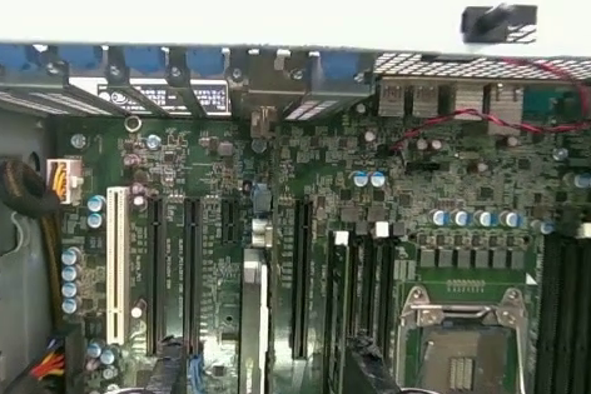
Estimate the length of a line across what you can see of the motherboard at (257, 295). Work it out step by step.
Physical size ≈ 27.4 cm
Edges: (64, 313), (544, 269)
Size in pixels = √((544 − 64)² + (313 − 269)²) = 482 px
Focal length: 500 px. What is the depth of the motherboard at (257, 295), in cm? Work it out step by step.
Depth = focal length × physical size / size in pixels = 500 × 27.4 / 482 = 28.4 cm
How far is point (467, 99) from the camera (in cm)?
24.7
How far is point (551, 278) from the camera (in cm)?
28.1
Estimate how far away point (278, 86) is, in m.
0.17
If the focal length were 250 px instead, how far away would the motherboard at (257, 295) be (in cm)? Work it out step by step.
Depth = focal length × physical size / size in pixels = 250 × 27.4 / 482 = 14.2 cm
